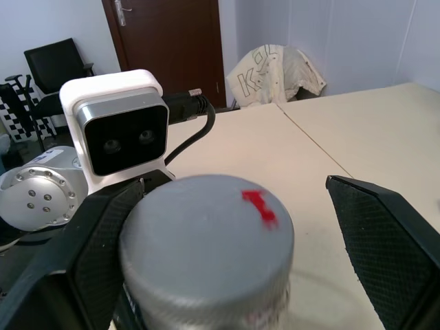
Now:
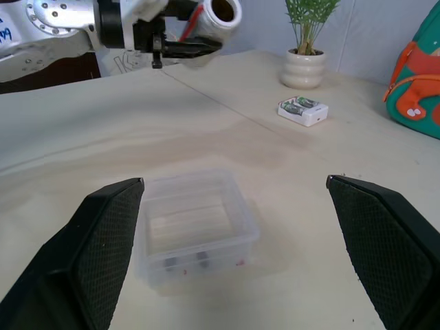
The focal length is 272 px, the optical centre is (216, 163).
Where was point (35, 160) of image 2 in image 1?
hidden
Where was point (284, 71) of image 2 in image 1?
out of view
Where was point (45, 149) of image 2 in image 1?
hidden
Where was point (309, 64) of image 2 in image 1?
out of view
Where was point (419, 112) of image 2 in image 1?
out of view
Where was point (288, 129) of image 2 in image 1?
out of view
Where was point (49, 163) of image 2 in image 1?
hidden
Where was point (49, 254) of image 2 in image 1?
on the gripper
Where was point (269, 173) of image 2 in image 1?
out of view
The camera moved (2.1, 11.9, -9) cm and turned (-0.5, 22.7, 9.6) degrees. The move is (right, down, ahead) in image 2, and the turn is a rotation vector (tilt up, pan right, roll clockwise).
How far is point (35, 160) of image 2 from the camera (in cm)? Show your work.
Same point in image 1: hidden, so can't triangulate
Depth by eye ≈ 38.5 cm
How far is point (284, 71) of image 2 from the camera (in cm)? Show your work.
Same point in image 1: out of view, so can't triangulate
Depth by eye ≈ 63.5 cm
